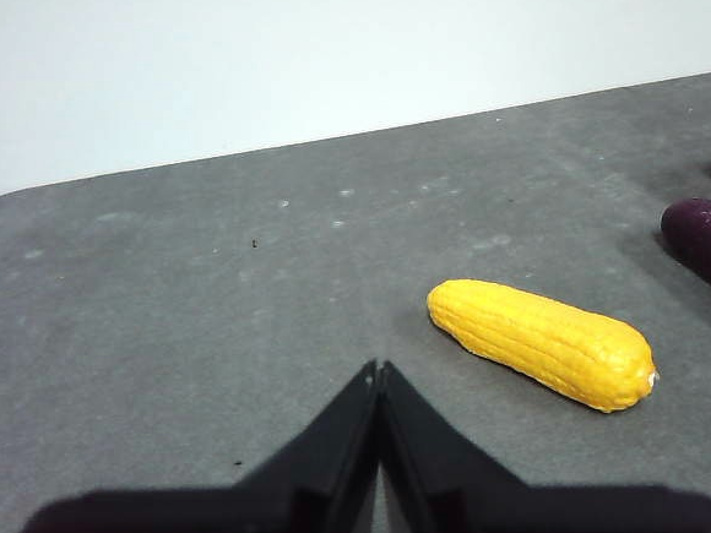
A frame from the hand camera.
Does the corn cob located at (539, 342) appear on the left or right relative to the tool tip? right
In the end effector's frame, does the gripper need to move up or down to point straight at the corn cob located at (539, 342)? down
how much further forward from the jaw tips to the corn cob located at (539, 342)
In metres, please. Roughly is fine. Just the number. 0.14
